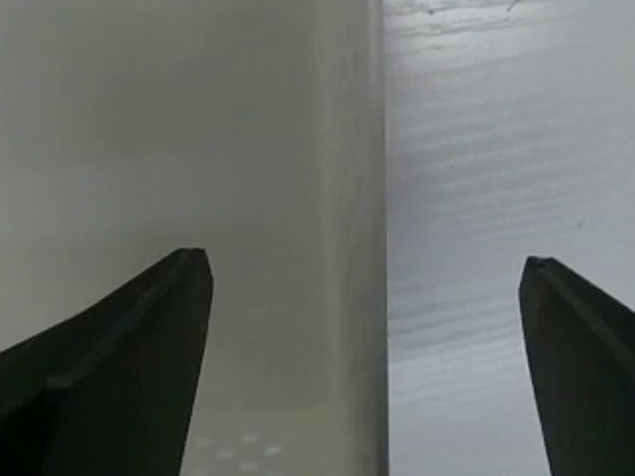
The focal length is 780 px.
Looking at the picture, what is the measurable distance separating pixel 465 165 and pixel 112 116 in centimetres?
9.0

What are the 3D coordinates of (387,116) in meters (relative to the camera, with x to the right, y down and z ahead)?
(0.018, -0.031, 0.196)

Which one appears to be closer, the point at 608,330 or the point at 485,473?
the point at 608,330

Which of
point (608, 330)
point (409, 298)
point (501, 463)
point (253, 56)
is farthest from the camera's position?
point (501, 463)

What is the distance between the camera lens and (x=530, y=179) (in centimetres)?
20.4

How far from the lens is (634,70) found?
0.644 feet

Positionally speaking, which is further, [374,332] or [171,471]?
[374,332]

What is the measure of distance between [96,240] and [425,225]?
0.084 meters

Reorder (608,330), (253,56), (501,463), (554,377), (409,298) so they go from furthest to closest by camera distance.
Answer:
(501,463) → (409,298) → (253,56) → (554,377) → (608,330)

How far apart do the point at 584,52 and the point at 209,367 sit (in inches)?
5.09

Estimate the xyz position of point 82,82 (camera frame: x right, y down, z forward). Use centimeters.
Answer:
(-5.6, -3.7, 18.8)

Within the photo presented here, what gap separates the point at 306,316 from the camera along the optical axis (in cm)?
21.3

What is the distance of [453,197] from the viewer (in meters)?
0.204

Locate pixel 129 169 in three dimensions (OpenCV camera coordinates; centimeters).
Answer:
(-4.6, -1.7, 19.6)

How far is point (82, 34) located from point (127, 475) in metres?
0.114

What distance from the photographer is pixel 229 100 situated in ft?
0.629

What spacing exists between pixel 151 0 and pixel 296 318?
0.089 metres

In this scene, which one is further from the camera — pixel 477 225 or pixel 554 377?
pixel 477 225

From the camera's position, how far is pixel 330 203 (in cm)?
20.2

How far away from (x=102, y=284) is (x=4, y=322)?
1.04 inches

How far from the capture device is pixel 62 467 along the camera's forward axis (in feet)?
0.281

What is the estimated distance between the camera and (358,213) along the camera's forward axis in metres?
0.204

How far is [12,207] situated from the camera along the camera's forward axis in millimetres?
197
